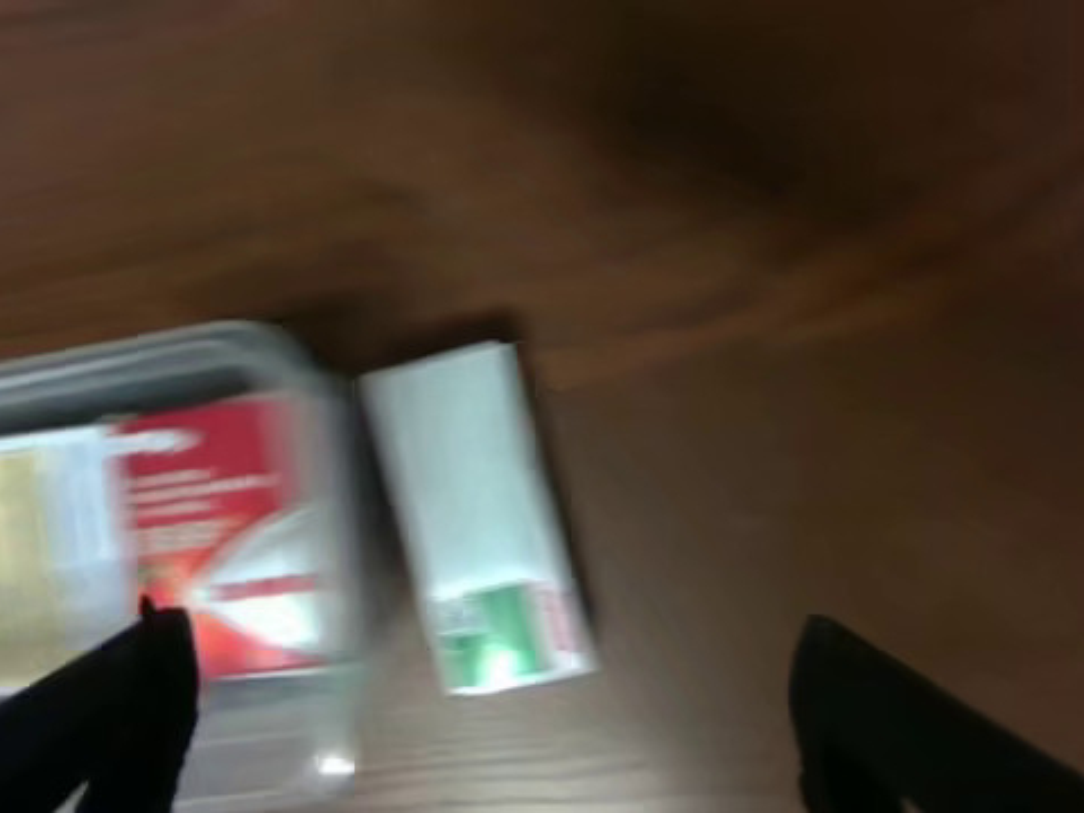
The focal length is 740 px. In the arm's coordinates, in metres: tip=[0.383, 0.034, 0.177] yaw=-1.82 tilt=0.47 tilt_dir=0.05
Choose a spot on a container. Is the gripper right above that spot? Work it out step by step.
Container: pixel (269, 757)
Where the gripper would land: (568, 506)
Gap right in the image ≈ -0.099 m
Gap up in the image ≈ -0.082 m
Image right, in the arm's axes = (cos(yaw), sin(yaw)) = (cos(-1.82), sin(-1.82)) = (-0.247, -0.969)
Image up, in the arm's axes = (-sin(yaw), cos(yaw)) = (0.969, -0.247)
Move = gap right * image right + gap up * image up = -0.099 * (-0.247, -0.969) + (-0.082) * (0.969, -0.247) = (-0.055, 0.116) m
Goal = tip + move = (0.383, 0.034) + (-0.055, 0.116) = (0.328, 0.150) m
Distance to move = sqrt((-0.055)^2 + 0.116^2) = 0.128 m
Lined up (within 0.02 m)? 0.128 >= 0.02, so no
